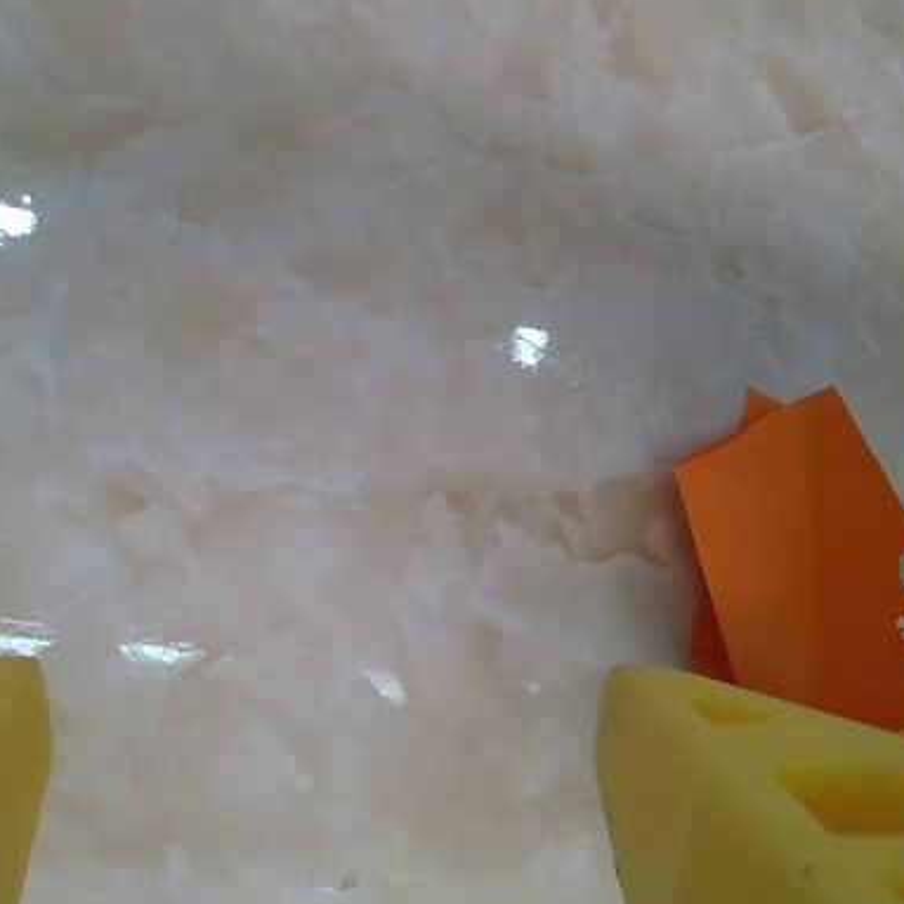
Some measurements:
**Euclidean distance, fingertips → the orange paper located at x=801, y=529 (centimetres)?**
21.2cm

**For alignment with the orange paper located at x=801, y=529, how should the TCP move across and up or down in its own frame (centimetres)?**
13.3cm to the right / 8.2cm down

